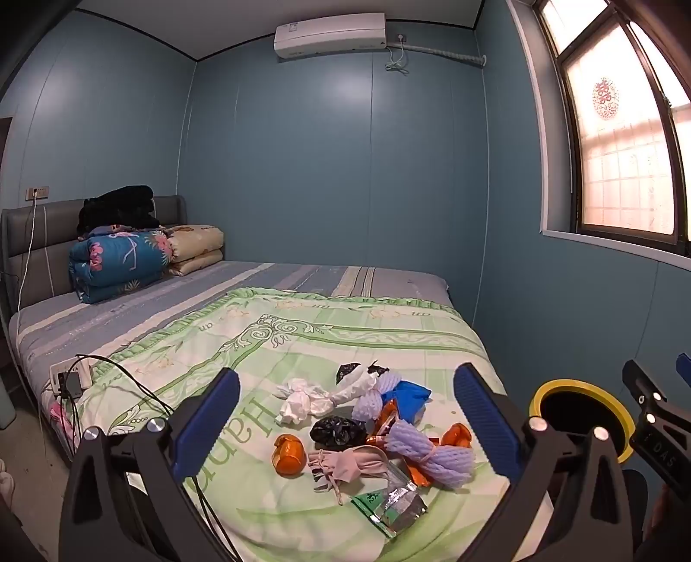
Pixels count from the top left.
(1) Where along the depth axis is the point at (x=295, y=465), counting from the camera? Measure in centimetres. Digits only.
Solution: 29.6
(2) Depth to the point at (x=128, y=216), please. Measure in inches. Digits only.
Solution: 44.2
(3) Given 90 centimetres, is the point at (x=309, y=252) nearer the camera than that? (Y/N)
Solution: N
